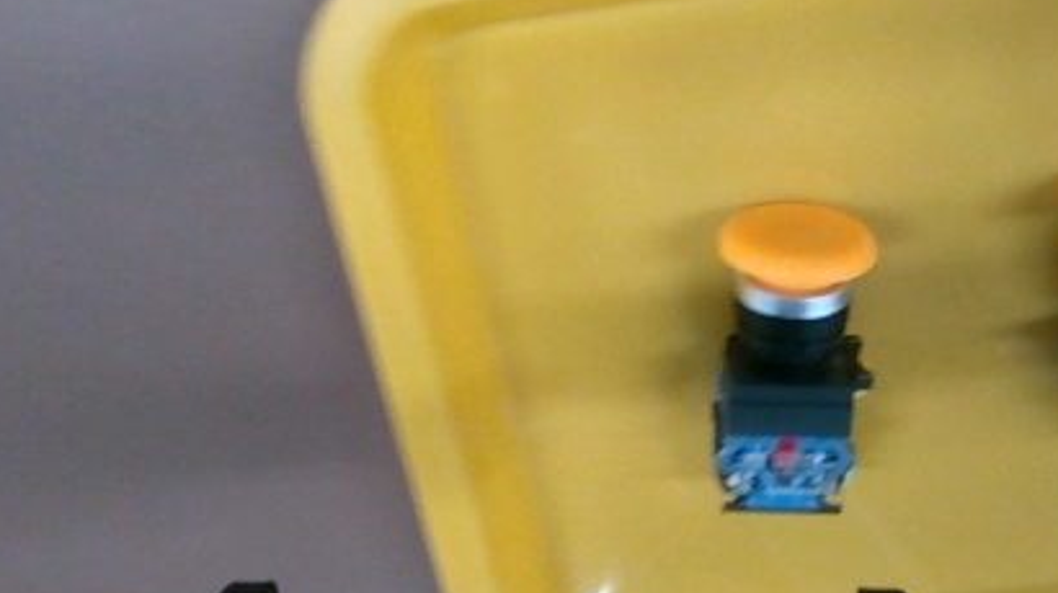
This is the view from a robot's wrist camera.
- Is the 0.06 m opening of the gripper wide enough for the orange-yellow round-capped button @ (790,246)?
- Yep
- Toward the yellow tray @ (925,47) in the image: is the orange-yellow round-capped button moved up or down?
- Up
